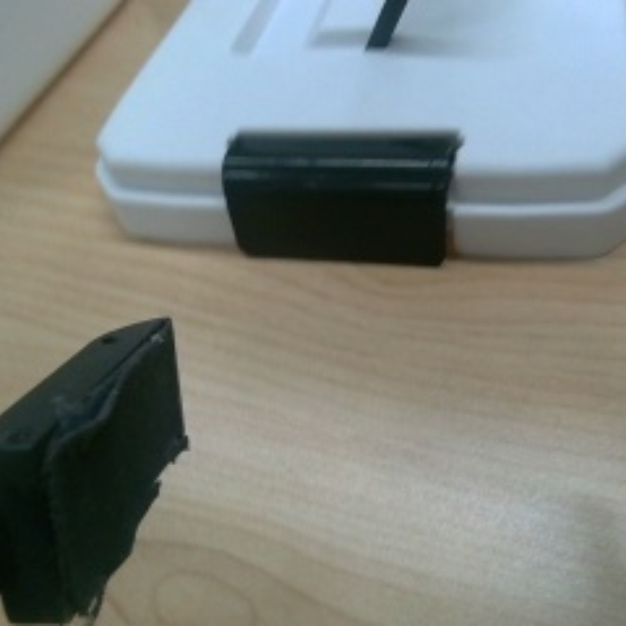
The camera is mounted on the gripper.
After a 180-degree roll of the camera about its lens axis, is the black latch pictured to the right or left of the lid?
Answer:
right
Suppose the planner flips the frame vertically. Which side, right or left, holds the lid?
Answer:
right
